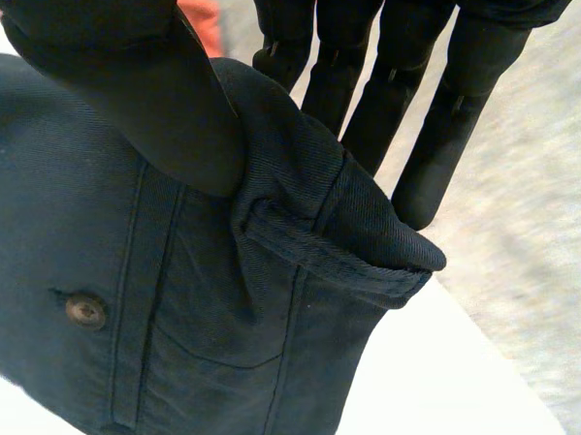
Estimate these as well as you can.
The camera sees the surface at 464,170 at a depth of 69.1 cm.
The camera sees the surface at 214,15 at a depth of 66.4 cm.
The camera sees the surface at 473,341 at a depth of 67.7 cm.
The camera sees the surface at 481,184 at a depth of 68.0 cm.
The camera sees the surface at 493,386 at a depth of 63.2 cm.
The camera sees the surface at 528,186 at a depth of 63.7 cm.
